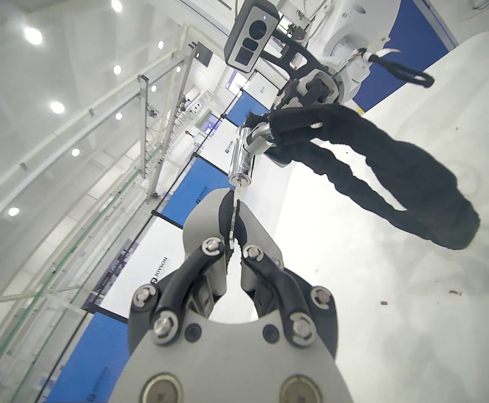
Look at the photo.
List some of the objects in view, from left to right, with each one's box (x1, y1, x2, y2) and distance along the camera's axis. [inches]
- blue partition panel: [46, 313, 129, 403]; 74.8 in
- white partition panel: [101, 218, 185, 318]; 106.4 in
- blue partition panel: [160, 157, 233, 226]; 138.3 in
- white partition panel: [196, 119, 237, 173]; 154.4 in
- blue partition panel: [227, 91, 269, 126]; 186.0 in
- white partition panel: [246, 71, 279, 109]; 201.1 in

